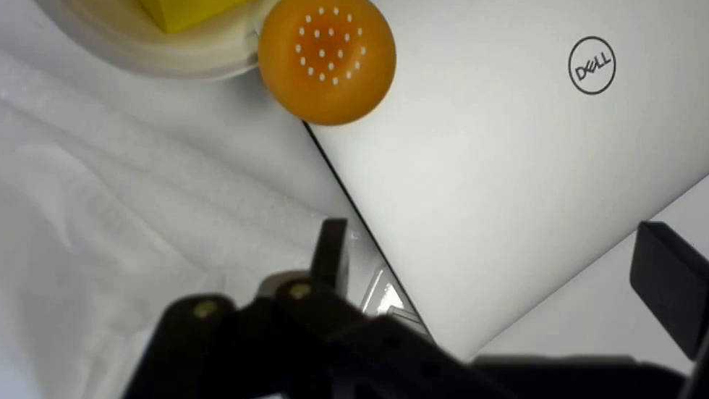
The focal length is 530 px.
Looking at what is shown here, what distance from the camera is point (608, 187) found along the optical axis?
1.085ft

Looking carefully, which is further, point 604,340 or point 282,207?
point 604,340

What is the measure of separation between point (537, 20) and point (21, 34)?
0.273 m

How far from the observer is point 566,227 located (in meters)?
0.327

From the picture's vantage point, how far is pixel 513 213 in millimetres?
318

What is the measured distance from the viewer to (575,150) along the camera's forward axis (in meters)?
0.322

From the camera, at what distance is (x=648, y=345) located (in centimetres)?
37.7

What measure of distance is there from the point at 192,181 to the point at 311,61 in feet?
0.319

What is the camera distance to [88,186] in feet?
0.899

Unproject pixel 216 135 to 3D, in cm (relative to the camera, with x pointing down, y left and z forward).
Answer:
(-3.5, 7.4, 29.0)

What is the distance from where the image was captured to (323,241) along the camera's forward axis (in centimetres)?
14.2

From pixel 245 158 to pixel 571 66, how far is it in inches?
7.93

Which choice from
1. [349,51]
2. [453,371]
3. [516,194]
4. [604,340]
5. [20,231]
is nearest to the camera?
[453,371]

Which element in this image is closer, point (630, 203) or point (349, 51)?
point (349, 51)

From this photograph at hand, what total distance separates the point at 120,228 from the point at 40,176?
0.143ft

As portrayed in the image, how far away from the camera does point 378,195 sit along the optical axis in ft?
0.983

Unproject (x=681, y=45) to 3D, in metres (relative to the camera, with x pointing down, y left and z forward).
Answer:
(-0.100, -0.213, 0.330)

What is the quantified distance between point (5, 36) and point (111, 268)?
12.2cm

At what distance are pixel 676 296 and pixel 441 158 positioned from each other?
0.598 feet

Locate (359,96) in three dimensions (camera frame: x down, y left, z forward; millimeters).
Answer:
(-47, -3, 243)

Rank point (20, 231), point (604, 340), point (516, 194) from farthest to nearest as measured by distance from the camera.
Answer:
point (604, 340), point (516, 194), point (20, 231)

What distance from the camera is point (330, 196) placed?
0.307m

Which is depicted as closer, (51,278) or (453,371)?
(453,371)
